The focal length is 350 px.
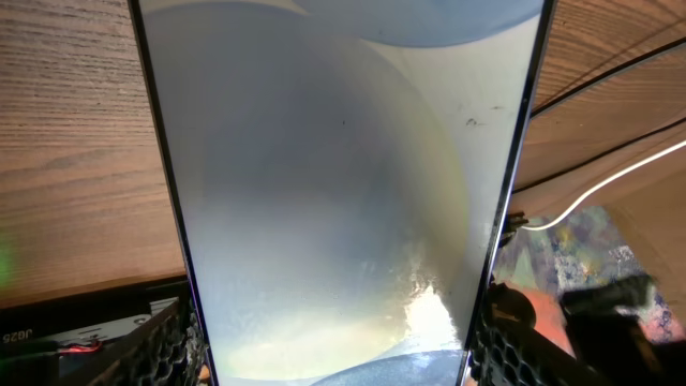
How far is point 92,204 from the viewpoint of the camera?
179 millimetres

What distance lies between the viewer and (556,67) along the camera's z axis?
0.652 ft

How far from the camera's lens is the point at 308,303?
0.315 feet

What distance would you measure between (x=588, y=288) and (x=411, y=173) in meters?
0.340

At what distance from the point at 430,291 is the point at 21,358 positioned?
1.043ft

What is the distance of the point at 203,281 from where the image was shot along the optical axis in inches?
3.61

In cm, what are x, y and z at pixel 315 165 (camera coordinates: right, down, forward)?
(-0.6, -0.6, 7.8)

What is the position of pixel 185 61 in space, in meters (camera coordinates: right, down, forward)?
(-0.030, -0.025, 0.067)

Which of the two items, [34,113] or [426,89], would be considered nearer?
[426,89]

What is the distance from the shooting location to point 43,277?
240 millimetres

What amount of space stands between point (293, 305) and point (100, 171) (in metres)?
0.122

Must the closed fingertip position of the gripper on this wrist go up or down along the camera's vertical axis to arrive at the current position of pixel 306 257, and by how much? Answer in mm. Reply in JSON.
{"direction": "up", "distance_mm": 17}

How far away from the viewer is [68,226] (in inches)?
7.52

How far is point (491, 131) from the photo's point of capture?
0.075 m

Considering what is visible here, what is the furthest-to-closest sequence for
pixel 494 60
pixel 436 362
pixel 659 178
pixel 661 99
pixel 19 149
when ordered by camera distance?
1. pixel 659 178
2. pixel 661 99
3. pixel 19 149
4. pixel 436 362
5. pixel 494 60

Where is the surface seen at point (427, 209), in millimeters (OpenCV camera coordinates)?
(20, 4, 83)

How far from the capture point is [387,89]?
0.071 metres

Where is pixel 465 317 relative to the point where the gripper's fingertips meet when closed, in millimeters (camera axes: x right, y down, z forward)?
(36, 2, 5)

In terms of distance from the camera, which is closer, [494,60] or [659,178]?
[494,60]

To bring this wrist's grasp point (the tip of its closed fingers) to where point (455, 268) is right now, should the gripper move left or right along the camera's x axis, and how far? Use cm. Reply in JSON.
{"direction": "right", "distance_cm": 3.0}

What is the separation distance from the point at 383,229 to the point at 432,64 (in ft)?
0.129

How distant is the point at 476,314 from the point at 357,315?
34 mm

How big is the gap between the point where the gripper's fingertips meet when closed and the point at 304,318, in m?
0.011

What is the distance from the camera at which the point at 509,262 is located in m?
1.078

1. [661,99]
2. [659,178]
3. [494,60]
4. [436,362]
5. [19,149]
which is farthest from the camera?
[659,178]

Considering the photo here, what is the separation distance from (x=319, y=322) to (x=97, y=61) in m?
0.108
